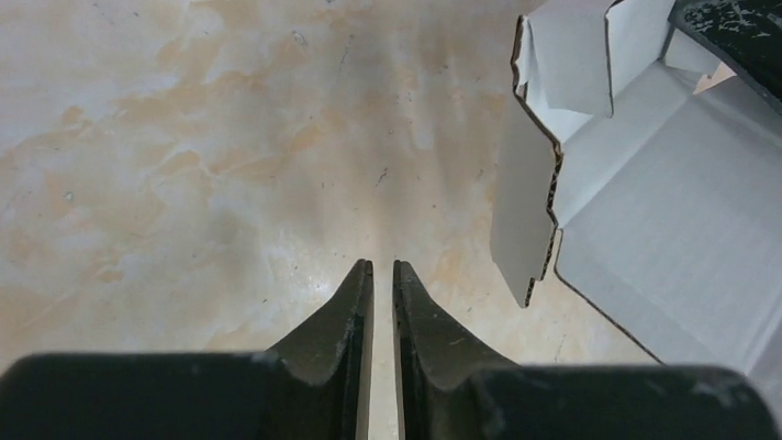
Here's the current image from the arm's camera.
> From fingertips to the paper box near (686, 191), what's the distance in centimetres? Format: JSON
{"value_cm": 13.8}
